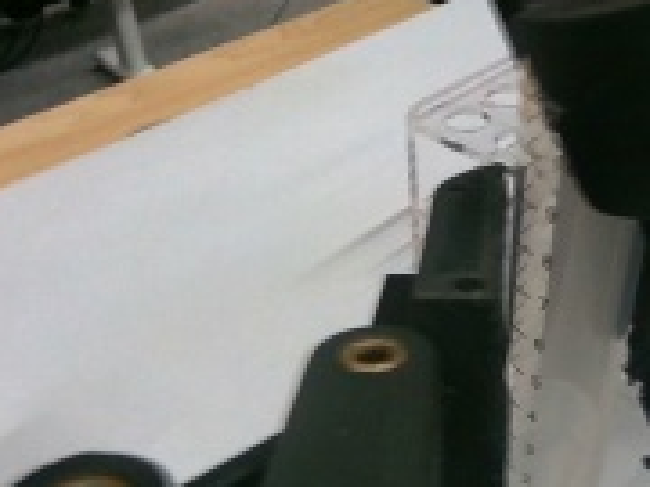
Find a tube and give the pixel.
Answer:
(583, 330)

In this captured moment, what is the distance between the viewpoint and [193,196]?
0.383 m

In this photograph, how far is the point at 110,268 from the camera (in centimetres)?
34.8

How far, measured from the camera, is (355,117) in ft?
1.408

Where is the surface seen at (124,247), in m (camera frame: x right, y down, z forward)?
(-0.082, 0.001, 0.359)

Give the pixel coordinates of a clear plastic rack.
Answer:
(474, 113)

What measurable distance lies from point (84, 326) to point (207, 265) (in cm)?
5.1

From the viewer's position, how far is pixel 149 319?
321mm

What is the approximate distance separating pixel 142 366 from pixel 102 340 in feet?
0.076

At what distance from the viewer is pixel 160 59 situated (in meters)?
1.947

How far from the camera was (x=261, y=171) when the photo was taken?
1.301ft

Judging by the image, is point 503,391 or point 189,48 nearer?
point 503,391

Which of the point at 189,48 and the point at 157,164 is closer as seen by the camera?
the point at 157,164

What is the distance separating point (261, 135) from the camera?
16.69 inches

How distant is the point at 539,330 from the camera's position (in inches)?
3.43

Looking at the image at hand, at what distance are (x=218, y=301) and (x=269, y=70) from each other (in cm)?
24.4

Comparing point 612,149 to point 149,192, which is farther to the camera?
point 149,192

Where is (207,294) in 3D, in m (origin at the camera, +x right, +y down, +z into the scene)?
(-0.044, 0.020, 0.328)

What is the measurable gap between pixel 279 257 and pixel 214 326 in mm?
44
